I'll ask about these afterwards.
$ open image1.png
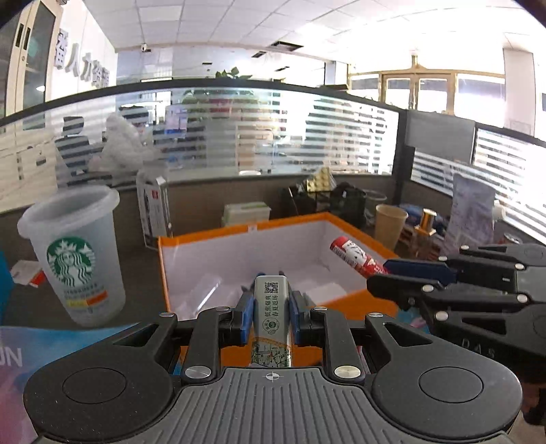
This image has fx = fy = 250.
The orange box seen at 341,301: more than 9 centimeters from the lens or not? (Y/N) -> Y.
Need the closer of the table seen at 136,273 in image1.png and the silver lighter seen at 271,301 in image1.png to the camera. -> silver lighter
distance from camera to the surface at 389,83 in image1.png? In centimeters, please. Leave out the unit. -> 392.7
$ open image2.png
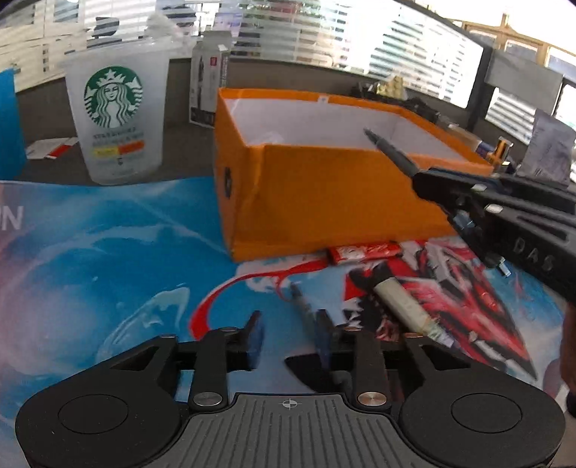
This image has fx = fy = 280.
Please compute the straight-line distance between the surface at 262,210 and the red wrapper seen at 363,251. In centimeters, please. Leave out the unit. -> 10.5
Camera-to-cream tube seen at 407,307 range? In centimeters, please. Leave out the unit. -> 20.5
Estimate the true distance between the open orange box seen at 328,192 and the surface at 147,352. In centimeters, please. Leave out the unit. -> 16.6
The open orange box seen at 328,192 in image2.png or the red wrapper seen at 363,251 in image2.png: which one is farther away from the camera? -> red wrapper
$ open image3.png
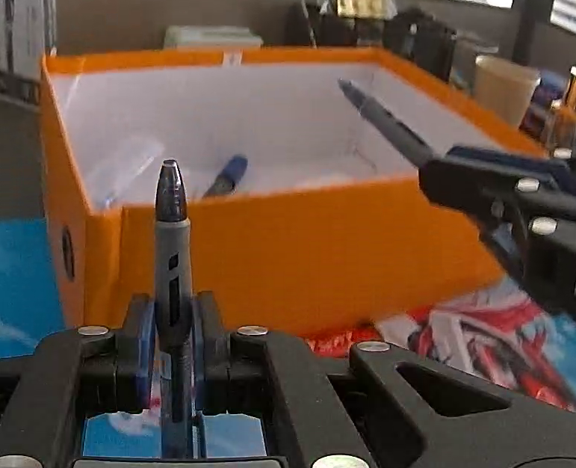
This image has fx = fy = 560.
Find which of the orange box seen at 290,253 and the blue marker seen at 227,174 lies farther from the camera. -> blue marker
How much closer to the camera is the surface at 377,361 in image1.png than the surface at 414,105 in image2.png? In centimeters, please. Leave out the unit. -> 47.3
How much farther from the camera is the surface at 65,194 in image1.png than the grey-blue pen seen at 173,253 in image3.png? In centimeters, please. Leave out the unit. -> 18.7
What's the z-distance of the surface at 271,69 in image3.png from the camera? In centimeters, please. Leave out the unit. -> 42.2
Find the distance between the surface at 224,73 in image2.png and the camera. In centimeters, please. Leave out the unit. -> 41.1
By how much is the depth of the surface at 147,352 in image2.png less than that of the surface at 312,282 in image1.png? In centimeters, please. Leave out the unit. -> 33.9
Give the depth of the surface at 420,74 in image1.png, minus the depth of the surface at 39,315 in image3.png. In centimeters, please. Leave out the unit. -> 297.9
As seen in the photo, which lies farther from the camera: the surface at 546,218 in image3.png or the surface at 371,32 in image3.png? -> surface at 371,32 in image3.png
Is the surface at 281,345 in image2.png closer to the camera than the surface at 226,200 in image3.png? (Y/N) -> Y.
